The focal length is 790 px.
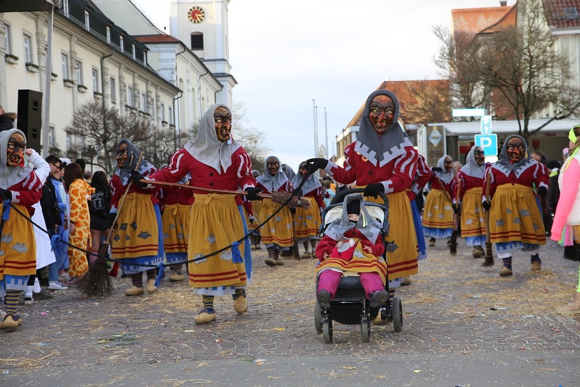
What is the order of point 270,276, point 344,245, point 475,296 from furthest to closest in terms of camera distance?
point 270,276 > point 475,296 > point 344,245

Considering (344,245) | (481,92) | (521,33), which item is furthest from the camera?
(481,92)

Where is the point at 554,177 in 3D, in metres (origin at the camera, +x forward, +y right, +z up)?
(16.73, 5.61, 0.34)

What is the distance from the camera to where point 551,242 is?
18944 mm

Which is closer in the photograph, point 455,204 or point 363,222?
point 363,222

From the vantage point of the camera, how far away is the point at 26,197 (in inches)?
350

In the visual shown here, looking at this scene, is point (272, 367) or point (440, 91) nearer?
point (272, 367)

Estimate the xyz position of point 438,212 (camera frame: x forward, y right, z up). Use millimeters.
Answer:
(17416, 3281, -408)

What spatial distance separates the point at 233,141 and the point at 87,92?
103ft

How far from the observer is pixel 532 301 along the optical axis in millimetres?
9279

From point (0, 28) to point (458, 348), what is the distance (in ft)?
82.2

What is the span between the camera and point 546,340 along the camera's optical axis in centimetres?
682

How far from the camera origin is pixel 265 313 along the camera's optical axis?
898 cm

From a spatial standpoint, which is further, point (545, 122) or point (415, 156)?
point (545, 122)

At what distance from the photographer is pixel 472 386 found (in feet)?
17.3

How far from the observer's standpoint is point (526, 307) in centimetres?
881

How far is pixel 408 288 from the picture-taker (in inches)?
436

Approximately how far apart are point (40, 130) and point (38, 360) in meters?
7.72

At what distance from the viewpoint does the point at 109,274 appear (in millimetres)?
11749

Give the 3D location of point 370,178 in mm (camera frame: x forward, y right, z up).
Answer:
(8124, 825, 159)

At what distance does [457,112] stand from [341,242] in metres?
18.0

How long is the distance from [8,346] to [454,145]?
24.2m

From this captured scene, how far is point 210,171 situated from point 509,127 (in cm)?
2453
